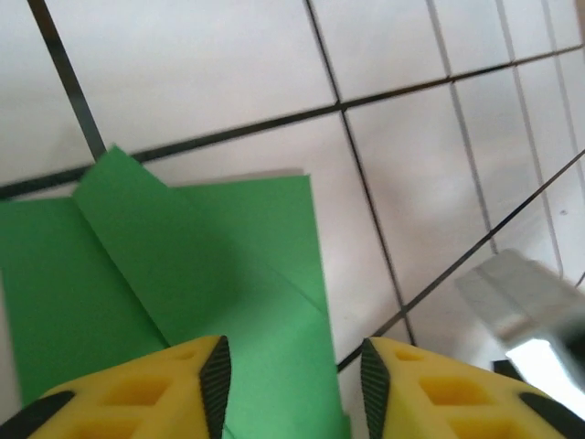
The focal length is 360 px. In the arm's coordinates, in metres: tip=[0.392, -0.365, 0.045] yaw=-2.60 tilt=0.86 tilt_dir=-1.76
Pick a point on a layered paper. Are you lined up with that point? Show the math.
Layered paper: pixel (211, 275)
Where the gripper would land if it went straight down: (235, 335)
Error right in the picture ≈ -0.009 m
Error up in the picture ≈ 0.020 m
Picture right, in the arm's axes = (cos(yaw), sin(yaw)) = (cos(-2.60), sin(-2.60)) = (-0.857, -0.516)
Picture up, in the arm's axes = (-sin(yaw), cos(yaw)) = (0.516, -0.857)
Move = error right × picture right + error up × picture up = -0.009 × (-0.857, -0.516) + 0.020 × (0.516, -0.857) = (0.018, -0.012) m
Target = tip + move = (0.392, -0.365) + (0.018, -0.012) = (0.410, -0.377) m
Distance to move = √(0.018² + (-0.012)²) = 0.022 m
Lined up (within 0.02 m)? 0.022 ≥ 0.02, so no
